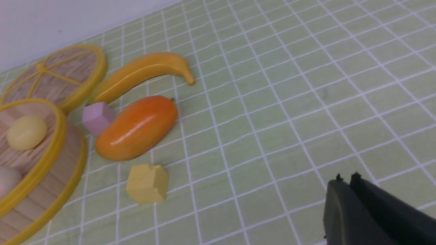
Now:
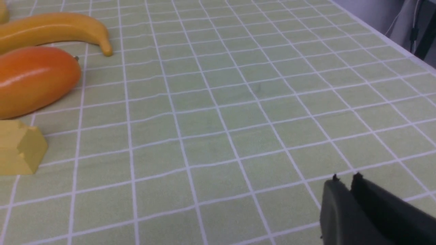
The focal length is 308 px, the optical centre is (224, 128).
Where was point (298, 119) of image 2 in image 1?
[366, 121]
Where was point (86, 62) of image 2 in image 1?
[177, 94]
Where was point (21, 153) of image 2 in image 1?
[156, 188]
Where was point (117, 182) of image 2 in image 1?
[223, 199]
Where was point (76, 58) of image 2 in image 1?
[172, 99]
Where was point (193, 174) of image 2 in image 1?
[280, 187]
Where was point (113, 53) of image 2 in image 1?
[196, 82]
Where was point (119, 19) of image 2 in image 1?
[191, 44]
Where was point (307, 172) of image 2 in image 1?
[378, 173]
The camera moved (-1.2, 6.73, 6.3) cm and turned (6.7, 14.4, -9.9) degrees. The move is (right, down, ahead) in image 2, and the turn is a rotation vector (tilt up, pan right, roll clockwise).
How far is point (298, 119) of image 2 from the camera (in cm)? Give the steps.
Same point in image 1: (366, 121)
Lens distortion: small
Corrected for the turn = (366, 121) rotated by (-6.7, -14.4, 9.9) degrees = (277, 173)
Parallax in y = 173 − 119 = 54 px
Pixels from centre = 173 − 128 = 45 px
Depth = (focal length × move down − pixels from centre × move ahead) / parallax = (308 × 6.73 − 45 × 6.3) / 54 = (2072.84 − 283.5) / 54 = 1789.34 / 54 = 33.1 cm
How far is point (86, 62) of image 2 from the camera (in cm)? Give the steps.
Same point in image 1: (177, 94)
Lens distortion: small
Corrected for the turn = (177, 94) rotated by (-6.7, -14.4, 9.9) degrees = (98, 114)
Parallax in y = 114 − 62 = 52 px
Pixels from centre = 114 − 128 = -14 px
Depth = (focal length × move down − pixels from centre × move ahead) / parallax = (308 × 6.73 − (-14) × 6.3) / 52 = (2072.84 − (-88.2)) / 52 = 2161.04 / 52 = 41.6 cm
